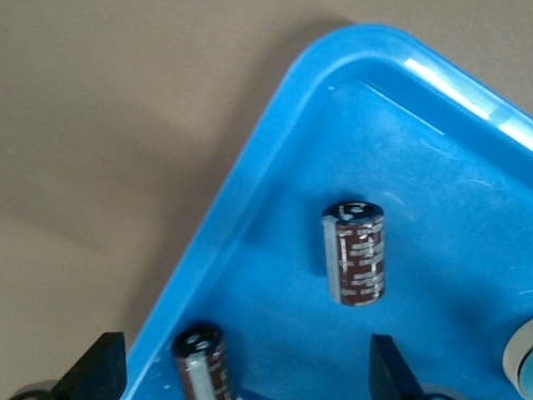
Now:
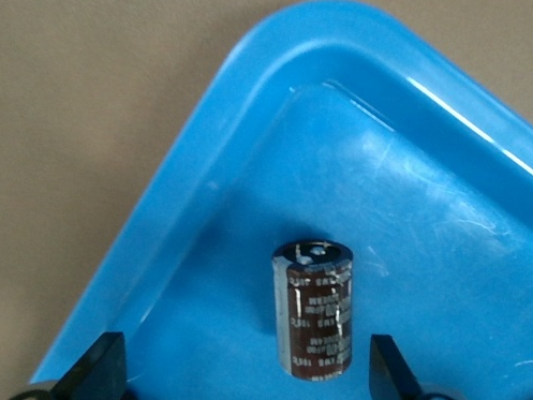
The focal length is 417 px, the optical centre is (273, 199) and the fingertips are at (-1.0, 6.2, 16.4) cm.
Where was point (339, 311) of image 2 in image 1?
[375, 253]
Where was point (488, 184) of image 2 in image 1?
[488, 152]
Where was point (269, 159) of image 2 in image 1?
[316, 141]
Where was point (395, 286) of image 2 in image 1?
[416, 233]
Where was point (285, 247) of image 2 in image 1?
[331, 207]
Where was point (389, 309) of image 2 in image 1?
[413, 250]
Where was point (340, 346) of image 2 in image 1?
[376, 279]
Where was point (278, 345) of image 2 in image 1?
[329, 281]
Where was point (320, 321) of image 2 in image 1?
[361, 261]
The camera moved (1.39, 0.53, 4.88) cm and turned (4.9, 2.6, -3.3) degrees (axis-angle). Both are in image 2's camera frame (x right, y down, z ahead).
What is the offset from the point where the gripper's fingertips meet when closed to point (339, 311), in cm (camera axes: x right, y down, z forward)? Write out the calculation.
In image 1: (375, 253)
Lens distortion: small
Corrected for the turn = (375, 253) rotated by (-4.9, -2.6, 3.3) degrees = (352, 294)
Disparity in y = 294 - 311 = -17 px
Pixels from centre = 294 - 199 = 95 px
Depth = (focal length * move down - pixels from centre * move ahead) / disparity = (417 * 0.53 - 95 * 4.88) / (-17) = (221.01 - 463.6) / (-17) = -242.59 / (-17) = 14.3 cm
Right of the camera = (x - centre x) * depth / focal length = (339 - 273) * 14.3 / 417 = 2.3 cm
Down from the camera = (y - centre y) * depth / focal length = (311 - 199) * 14.3 / 417 = 3.8 cm
From the fingertips = (right, down, depth) - fingertips = (2.3, 3.8, 14.3) - (-1.0, 6.2, 16.4) = (3.3, -2.4, -2.1) cm
Would closing now pinch that exact spot? no
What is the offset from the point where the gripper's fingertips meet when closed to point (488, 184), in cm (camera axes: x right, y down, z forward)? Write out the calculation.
In image 1: (488, 152)
Lens distortion: small
Corrected for the turn = (488, 152) rotated by (-4.9, -2.6, 3.3) degrees = (465, 200)
Disparity in x = 465 - 488 = -23 px
Pixels from centre = 465 - 273 = 192 px
Depth = (focal length * move right - pixels from centre * move ahead) / disparity = (417 * 1.39 - 192 * 4.88) / (-23) = (579.63 - 936.96) / (-23) = -357.33 / (-23) = 15.5 cm
Right of the camera = (x - centre x) * depth / focal length = (488 - 273) * 15.5 / 417 = 8.0 cm
Down from the camera = (y - centre y) * depth / focal length = (184 - 199) * 15.5 / 417 = -0.6 cm
From the fingertips = (right, down, depth) - fingertips = (8.0, -0.6, 15.5) - (-1.0, 6.2, 16.4) = (9.0, -6.8, -0.9) cm
Would closing now pinch that exact spot? no
